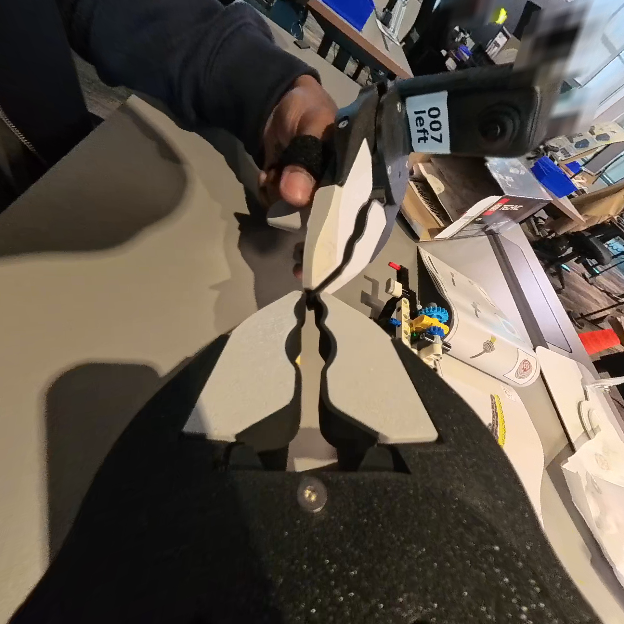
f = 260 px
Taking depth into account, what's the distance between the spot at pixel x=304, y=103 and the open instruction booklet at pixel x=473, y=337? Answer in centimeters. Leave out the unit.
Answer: 24.4
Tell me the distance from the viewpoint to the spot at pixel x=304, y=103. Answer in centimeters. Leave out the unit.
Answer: 18.1
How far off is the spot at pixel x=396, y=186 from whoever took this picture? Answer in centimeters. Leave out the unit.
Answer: 19.3
